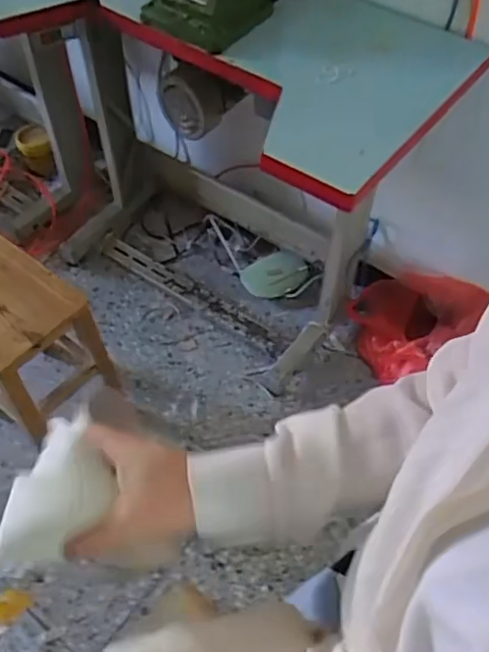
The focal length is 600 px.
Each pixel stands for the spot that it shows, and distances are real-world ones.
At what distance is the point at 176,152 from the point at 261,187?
0.47m

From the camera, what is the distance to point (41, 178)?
2.23m

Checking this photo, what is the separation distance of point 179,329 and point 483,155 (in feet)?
3.03

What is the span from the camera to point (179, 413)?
5.297ft

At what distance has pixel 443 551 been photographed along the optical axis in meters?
0.25

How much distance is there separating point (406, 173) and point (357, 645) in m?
1.38

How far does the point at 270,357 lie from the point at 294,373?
8.1 cm

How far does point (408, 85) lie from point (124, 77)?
104.6cm

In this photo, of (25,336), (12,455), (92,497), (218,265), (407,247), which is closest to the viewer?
(92,497)

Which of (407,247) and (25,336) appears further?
(407,247)

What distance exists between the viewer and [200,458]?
434 millimetres

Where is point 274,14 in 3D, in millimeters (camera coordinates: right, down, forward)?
(60, -628, 1335)

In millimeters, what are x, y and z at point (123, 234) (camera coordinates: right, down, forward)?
(-412, -292, 2074)

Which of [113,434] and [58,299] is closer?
[113,434]

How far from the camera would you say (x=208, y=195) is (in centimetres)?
192.0

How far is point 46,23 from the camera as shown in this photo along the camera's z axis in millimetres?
1407

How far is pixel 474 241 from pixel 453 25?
589 mm

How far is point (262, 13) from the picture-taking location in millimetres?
1335

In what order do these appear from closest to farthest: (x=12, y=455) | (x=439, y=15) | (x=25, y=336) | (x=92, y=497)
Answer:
(x=92, y=497), (x=25, y=336), (x=439, y=15), (x=12, y=455)

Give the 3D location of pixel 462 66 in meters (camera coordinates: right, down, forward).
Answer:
(0.424, -0.495, 1.266)

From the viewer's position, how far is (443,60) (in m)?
1.25

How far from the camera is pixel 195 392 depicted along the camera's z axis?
1.66 metres

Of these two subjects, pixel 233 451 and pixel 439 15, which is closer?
pixel 233 451
